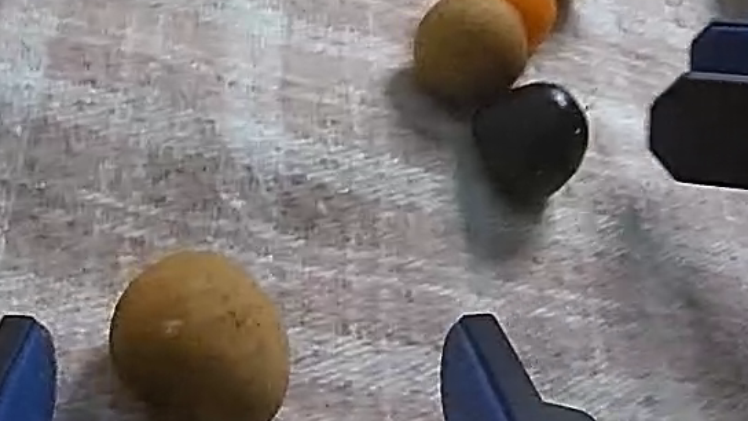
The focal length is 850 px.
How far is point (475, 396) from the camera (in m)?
0.10
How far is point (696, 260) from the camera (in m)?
0.18
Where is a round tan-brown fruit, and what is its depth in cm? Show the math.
Location: (195, 351)
Edges: (128, 398), (276, 305)
Span in the image = sqrt((276 - 128)**2 + (398 - 305)**2) = 175 px
Actual span ~ 2.6 cm
Distance from the camera = focal length * actual span / span in the image = 850 * 2.6 / 175 = 12.6 cm
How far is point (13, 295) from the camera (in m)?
0.14
